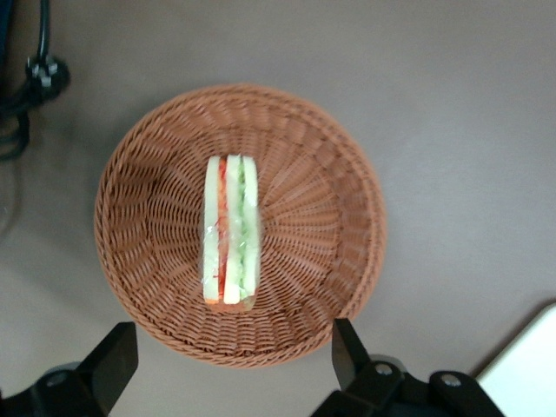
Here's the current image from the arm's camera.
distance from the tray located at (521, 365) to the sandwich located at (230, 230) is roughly 39.9 cm
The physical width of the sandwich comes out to 5.1 cm.
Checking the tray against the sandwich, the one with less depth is the sandwich.
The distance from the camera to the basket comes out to 38.3 cm.
